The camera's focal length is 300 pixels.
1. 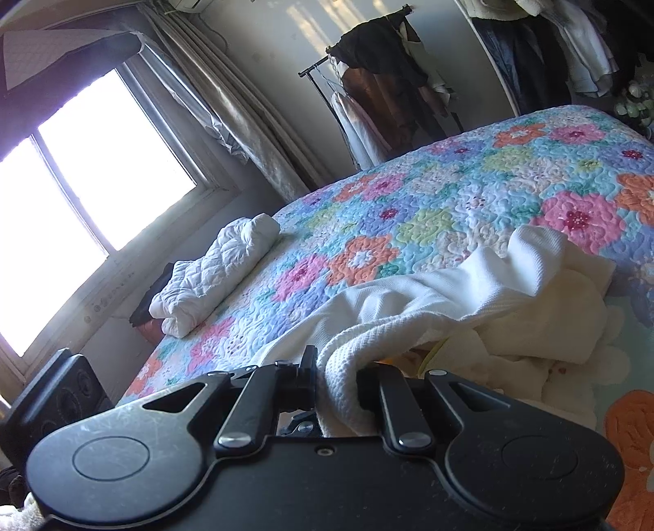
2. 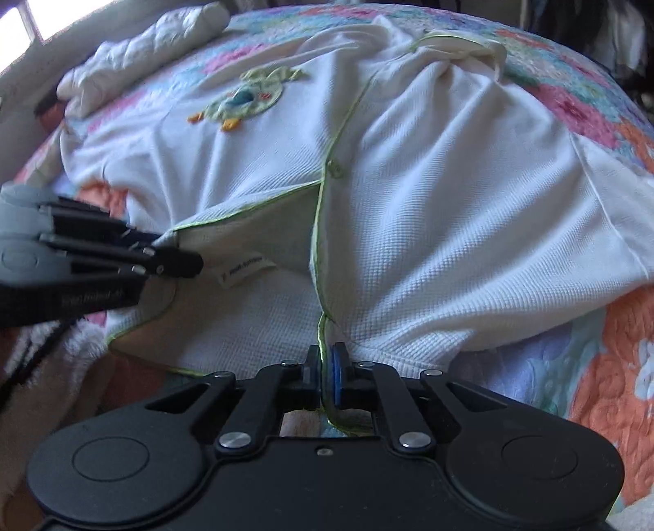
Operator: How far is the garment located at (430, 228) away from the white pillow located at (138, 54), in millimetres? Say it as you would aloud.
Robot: seven hundred ninety-two millimetres
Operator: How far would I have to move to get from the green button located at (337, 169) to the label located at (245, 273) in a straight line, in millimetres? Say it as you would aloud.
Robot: one hundred eleven millimetres
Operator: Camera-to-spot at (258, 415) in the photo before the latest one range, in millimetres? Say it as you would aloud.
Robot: sixty-six millimetres
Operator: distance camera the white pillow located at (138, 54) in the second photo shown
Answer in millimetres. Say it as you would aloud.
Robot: four hundred seventy-eight millimetres
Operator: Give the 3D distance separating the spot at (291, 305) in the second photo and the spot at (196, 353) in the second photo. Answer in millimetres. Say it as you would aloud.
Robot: sixty-nine millimetres
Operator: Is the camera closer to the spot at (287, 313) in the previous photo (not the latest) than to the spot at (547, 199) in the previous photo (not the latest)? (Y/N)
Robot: N
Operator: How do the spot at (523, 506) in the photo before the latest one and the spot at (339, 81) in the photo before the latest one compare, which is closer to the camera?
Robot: the spot at (523, 506) in the photo before the latest one
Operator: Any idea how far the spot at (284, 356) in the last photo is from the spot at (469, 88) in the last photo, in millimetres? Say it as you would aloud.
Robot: three hundred thirty-five millimetres
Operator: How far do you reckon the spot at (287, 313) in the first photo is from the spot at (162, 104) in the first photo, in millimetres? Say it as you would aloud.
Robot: one thousand six hundred eighteen millimetres
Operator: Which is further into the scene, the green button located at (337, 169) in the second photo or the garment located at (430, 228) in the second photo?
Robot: the green button
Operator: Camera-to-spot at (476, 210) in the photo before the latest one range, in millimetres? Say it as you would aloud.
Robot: five hundred two millimetres
